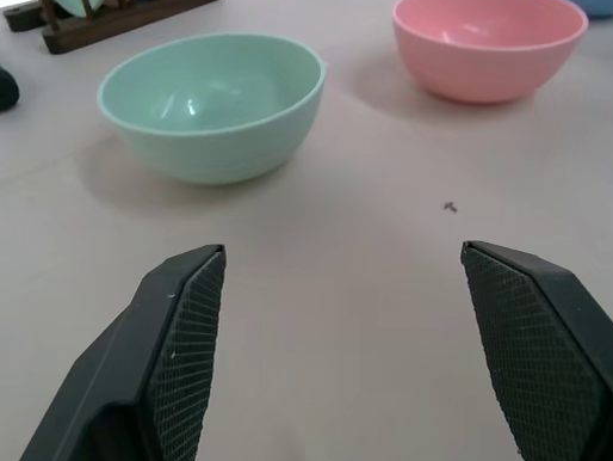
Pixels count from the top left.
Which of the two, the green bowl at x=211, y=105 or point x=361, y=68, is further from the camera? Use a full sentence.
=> Between the green bowl at x=211, y=105 and point x=361, y=68, the greater distance from the camera belongs to point x=361, y=68.
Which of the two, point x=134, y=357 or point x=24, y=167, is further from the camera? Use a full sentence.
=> Between point x=134, y=357 and point x=24, y=167, the greater distance from the camera belongs to point x=24, y=167.
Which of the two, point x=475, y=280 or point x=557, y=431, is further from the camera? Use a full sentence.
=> Between point x=475, y=280 and point x=557, y=431, the greater distance from the camera belongs to point x=475, y=280.
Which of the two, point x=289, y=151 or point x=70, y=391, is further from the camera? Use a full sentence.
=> Between point x=289, y=151 and point x=70, y=391, the greater distance from the camera belongs to point x=289, y=151.
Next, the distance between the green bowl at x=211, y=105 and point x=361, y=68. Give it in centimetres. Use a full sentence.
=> The distance from the green bowl at x=211, y=105 to point x=361, y=68 is 14 centimetres.
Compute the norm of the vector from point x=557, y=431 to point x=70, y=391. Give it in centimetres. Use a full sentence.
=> The estimated distance from point x=70, y=391 to point x=557, y=431 is 7 centimetres.
